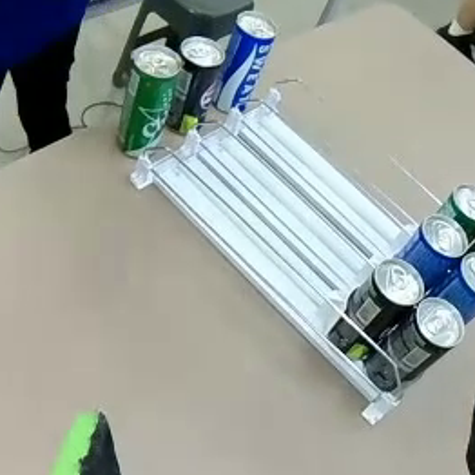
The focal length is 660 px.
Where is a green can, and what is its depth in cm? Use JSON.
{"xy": [155, 62], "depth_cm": 67.0}
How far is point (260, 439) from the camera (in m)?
0.606
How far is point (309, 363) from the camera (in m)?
0.670
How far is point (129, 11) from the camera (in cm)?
239.9
